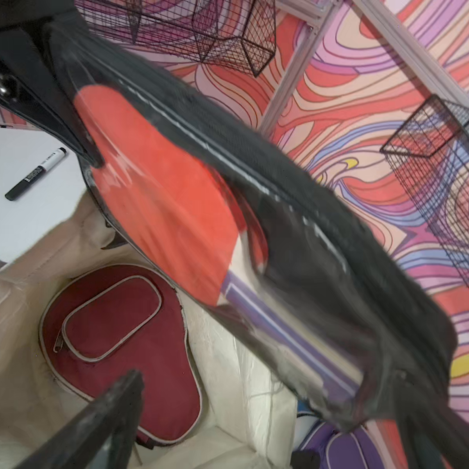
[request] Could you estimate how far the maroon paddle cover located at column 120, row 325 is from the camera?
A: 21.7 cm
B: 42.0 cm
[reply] B
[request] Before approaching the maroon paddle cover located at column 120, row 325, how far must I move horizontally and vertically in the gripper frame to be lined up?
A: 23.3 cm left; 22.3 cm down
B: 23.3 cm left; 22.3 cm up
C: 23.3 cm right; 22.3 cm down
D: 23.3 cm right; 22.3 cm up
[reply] A
